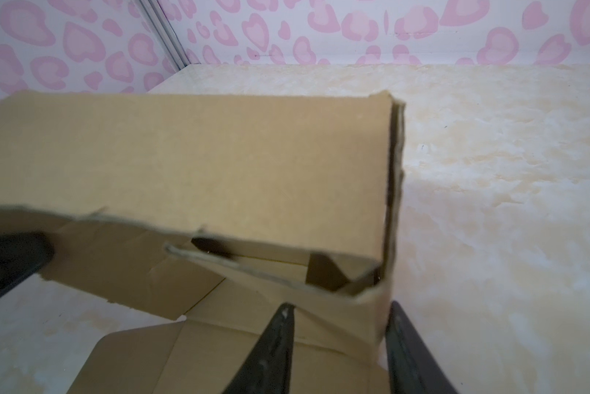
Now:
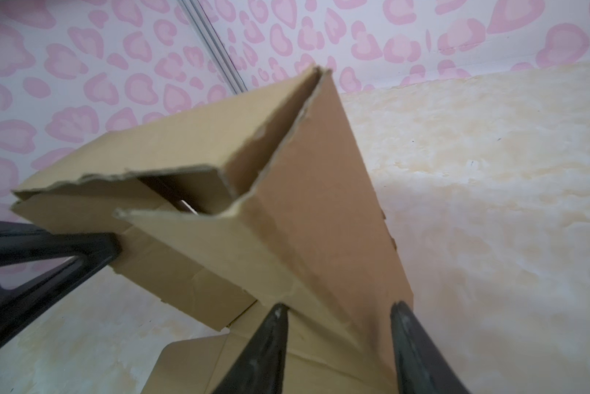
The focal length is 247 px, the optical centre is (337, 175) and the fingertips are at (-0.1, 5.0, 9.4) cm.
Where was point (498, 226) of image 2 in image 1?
[444, 205]
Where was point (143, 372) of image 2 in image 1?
[55, 375]
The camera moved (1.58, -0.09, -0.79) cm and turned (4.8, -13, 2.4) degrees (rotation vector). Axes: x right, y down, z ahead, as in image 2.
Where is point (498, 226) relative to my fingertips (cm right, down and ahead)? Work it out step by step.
In image 1: (444, 205)
Lens distortion: small
With the camera's turn undone = (444, 205) rotated by (-4.8, 13, -2.4) degrees = (523, 226)
Disparity in x = 523 − 498 = 25 px
Pixels from centre = 523 − 337 = 186 px
Depth = (focal length × move right − pixels from centre × move ahead) ÷ disparity = (247 × 1.58 − 186 × (-0.79)) ÷ 25 = (390.26 − (-146.94)) ÷ 25 = 537.2 ÷ 25 = 21.5 cm
Right of the camera ≈ 14.1 cm
Down from the camera ≈ 4.2 cm
Offset = (right, down, depth) − fingertips = (14.1, 4.2, 21.5) − (-0.1, 5.0, 9.4) = (14.2, -0.8, 12.1) cm
Between the fingers? no
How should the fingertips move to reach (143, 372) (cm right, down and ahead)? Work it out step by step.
In image 1: (55, 375)
Lens distortion: small
With the camera's turn undone = (55, 375) rotated by (-4.8, 13, -2.4) degrees = (153, 377)
Disparity in x = 153 − 143 = 10 px
Pixels from centre = 153 − 337 = -184 px
Depth = (focal length × move right − pixels from centre × move ahead) ÷ disparity = (247 × 1.58 − (-184) × (-0.79)) ÷ 10 = (390.26 − 145.36) ÷ 10 = 244.9 ÷ 10 = 24.5 cm
Right of the camera ≈ -19.4 cm
Down from the camera ≈ 18.4 cm
Offset = (right, down, depth) − fingertips = (-19.4, 18.4, 24.5) − (-0.1, 5.0, 9.4) = (-19.3, 13.4, 15.1) cm
Between the fingers? no
